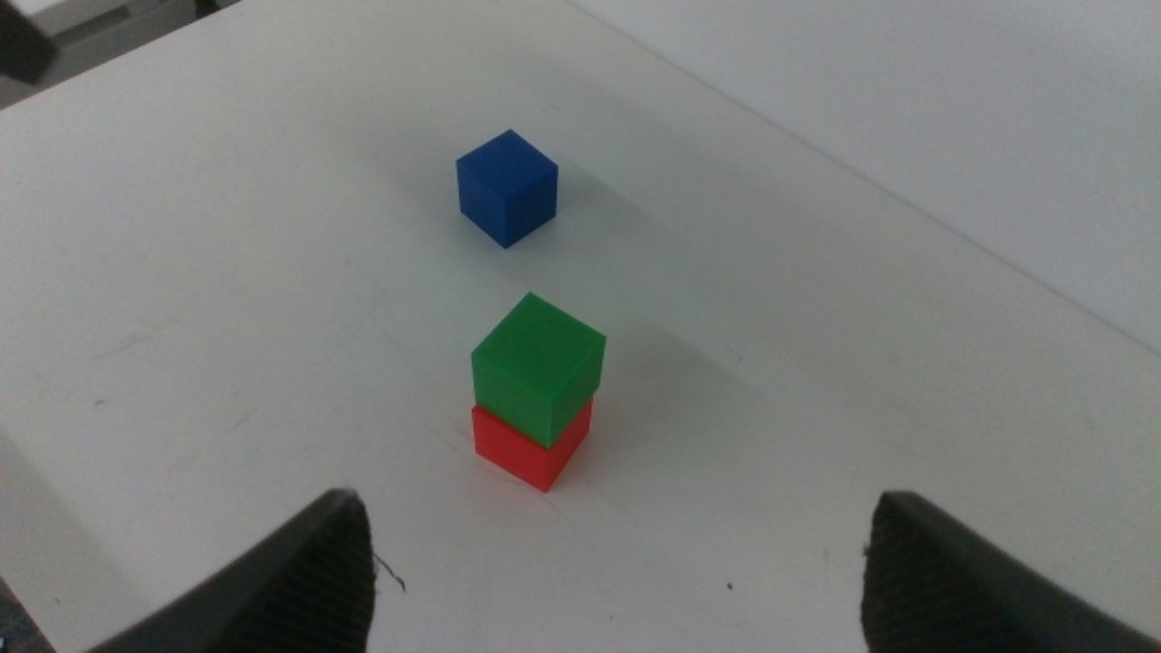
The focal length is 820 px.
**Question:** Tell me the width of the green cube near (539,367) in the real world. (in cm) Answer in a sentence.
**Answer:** To fit around the green cube near (539,367), the fingers should spread 6.4 cm.

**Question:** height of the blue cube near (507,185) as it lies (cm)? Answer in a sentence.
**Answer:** As it sits, the blue cube near (507,185) is 5.8 cm tall.

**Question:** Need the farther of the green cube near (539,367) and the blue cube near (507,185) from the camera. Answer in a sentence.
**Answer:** Of the green cube near (539,367) and the blue cube near (507,185), the more remote from the camera is the blue cube.

